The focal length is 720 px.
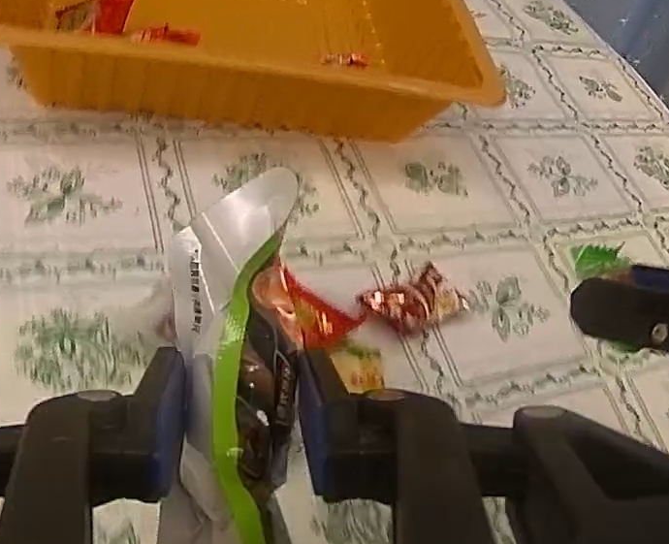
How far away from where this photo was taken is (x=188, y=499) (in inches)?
5.31

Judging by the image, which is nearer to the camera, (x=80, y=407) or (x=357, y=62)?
(x=80, y=407)

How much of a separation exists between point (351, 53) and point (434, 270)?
0.580 ft

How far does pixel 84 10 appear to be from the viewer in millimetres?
353

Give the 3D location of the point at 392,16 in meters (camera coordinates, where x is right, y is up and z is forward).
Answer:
(0.040, 0.167, 0.456)

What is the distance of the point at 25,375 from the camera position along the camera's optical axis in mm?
260

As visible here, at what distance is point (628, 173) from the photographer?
468mm

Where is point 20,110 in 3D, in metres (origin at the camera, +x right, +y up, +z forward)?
(-0.161, 0.082, 0.341)

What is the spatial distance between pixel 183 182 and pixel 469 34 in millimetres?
183

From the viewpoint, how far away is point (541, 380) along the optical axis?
337 mm

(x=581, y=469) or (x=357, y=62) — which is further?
(x=357, y=62)

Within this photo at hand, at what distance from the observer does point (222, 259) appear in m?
0.153

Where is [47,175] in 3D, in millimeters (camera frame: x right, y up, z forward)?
(-136, 45, 322)

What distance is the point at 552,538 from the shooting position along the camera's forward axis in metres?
0.081

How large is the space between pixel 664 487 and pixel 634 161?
0.445 meters

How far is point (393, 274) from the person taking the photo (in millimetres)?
350

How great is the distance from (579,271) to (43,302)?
0.276m

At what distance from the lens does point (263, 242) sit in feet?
0.503

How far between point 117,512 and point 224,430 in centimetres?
13.4

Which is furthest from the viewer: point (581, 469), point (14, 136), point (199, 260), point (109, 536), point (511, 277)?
point (511, 277)

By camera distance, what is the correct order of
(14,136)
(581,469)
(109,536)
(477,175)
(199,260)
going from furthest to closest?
1. (477,175)
2. (14,136)
3. (109,536)
4. (199,260)
5. (581,469)

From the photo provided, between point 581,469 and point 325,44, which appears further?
point 325,44

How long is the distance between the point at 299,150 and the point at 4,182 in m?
0.155
